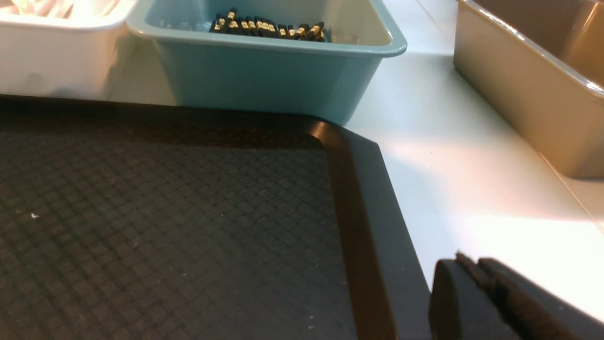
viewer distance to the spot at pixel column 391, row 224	0.281 metres
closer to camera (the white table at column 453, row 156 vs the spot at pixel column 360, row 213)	The spot at pixel column 360, row 213
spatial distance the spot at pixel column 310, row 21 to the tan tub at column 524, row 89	0.306 metres
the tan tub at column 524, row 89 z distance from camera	0.423 metres
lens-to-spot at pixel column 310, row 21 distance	0.602 metres
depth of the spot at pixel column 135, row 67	0.459 metres
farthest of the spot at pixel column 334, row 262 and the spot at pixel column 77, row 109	The spot at pixel column 77, row 109
